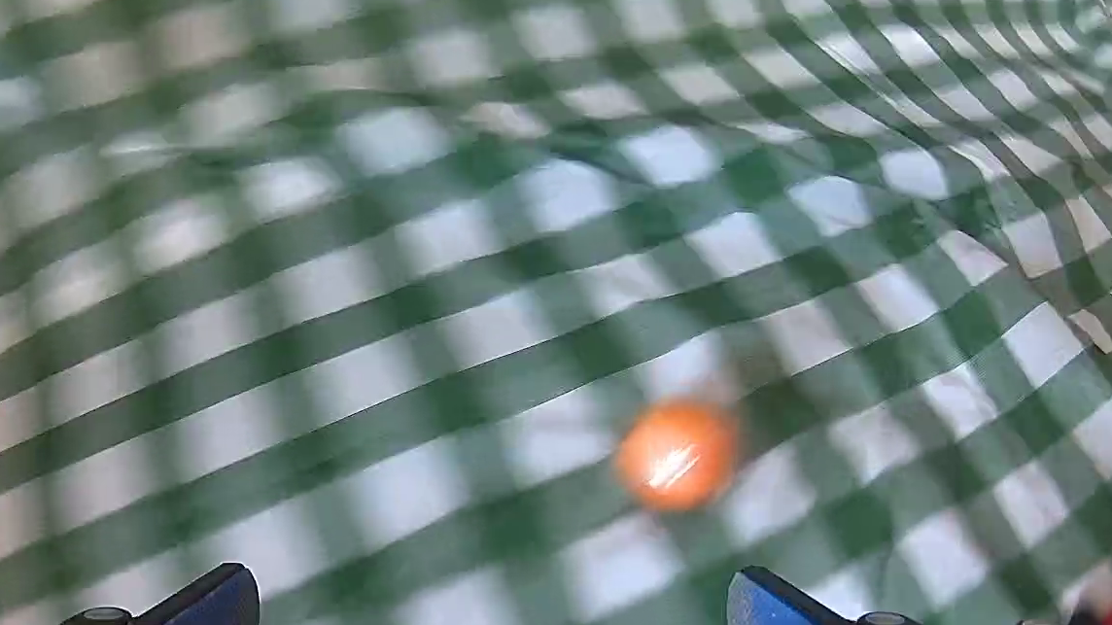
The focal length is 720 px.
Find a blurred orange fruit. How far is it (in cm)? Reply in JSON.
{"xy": [677, 454], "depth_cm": 24.9}
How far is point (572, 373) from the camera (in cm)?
29.4
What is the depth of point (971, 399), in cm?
27.7
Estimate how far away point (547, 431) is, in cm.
28.1
